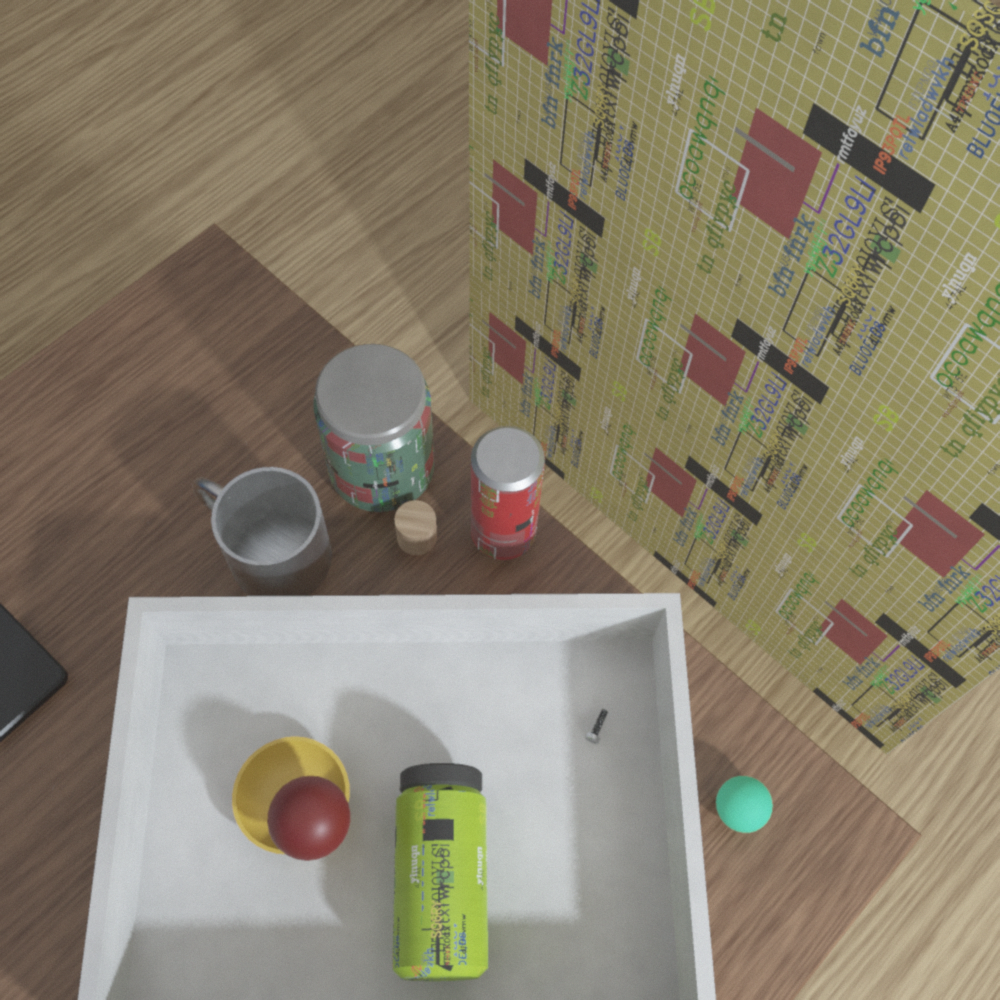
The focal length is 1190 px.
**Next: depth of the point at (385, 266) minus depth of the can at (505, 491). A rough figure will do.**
I'd say 116 cm.

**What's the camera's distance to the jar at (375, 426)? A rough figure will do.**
I'd estimate 87 cm.

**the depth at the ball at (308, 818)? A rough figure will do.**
79 cm, roughly.

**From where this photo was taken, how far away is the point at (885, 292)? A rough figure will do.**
Estimated at 104 cm.

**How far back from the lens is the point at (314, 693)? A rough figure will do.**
Close to 90 cm.

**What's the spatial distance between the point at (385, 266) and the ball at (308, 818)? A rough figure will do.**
136 cm or so.

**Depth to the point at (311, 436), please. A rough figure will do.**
The depth is 100 cm.

